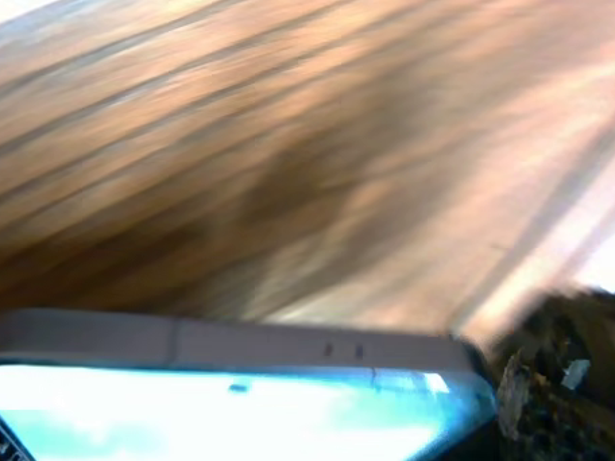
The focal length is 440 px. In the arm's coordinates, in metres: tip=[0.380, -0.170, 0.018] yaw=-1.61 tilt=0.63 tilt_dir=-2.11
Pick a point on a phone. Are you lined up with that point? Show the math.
Phone: at (118, 392)
Spot straight below the gripper: (252, 387)
Gap right in the picture ≈ -0.026 m
Gap up in the picture ≈ 0.020 m
Picture right, in the arm's axes = (cos(yaw), sin(yaw)) = (cos(-1.61), sin(-1.61)) = (-0.039, -0.999)
Picture up, in the arm's axes = (-sin(yaw), cos(yaw)) = (0.999, -0.039)
Move = gap right · picture right + gap up · picture up = -0.026 · (-0.039, -0.999) + 0.020 · (0.999, -0.039) = (0.021, 0.025) m
Target = tip + move = (0.380, -0.170) + (0.021, 0.025) = (0.401, -0.145) m
Length of the move = √(0.021² + 0.025²) = 0.033 m
Lined up (within 0.02 m)? 0.033 ≥ 0.02, so no
